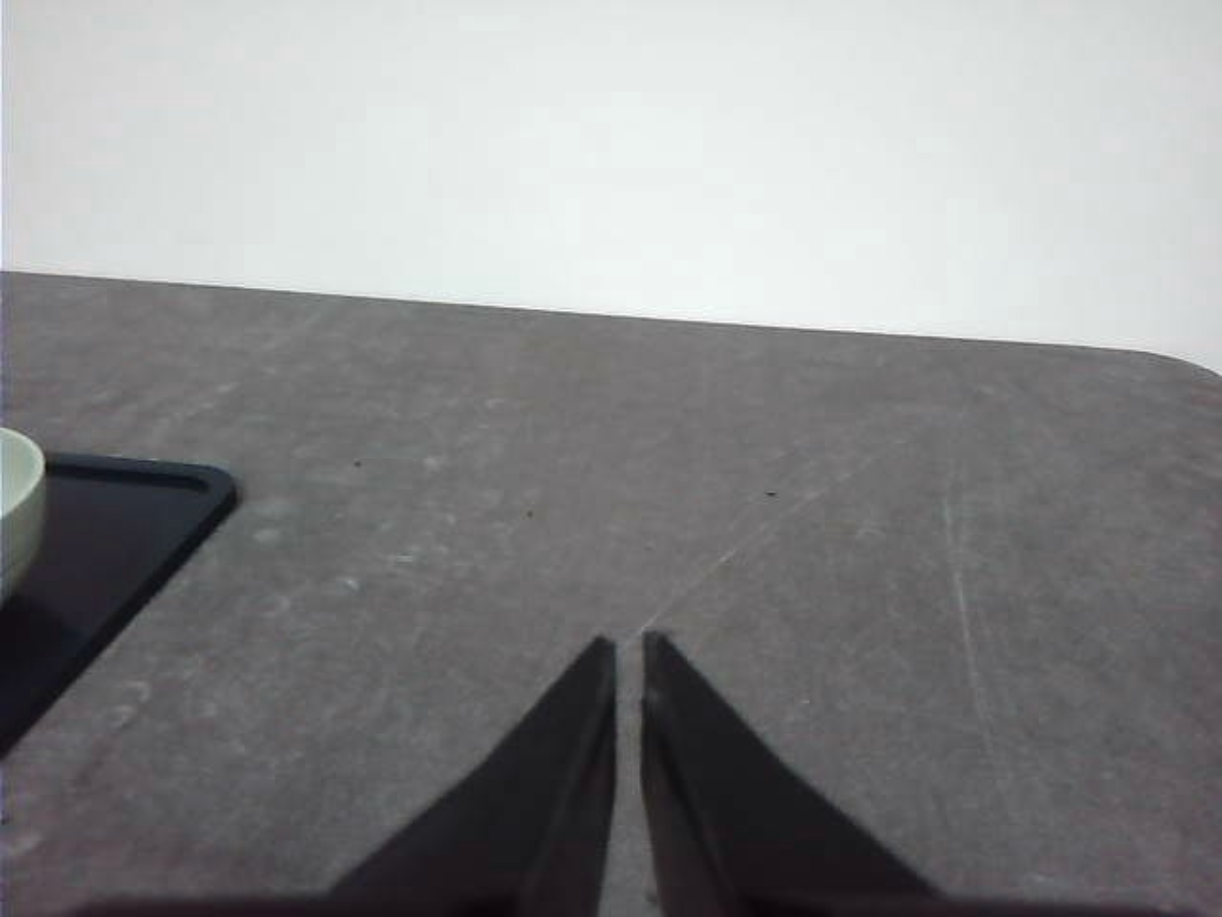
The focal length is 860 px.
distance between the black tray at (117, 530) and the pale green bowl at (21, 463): 7.0 centimeters
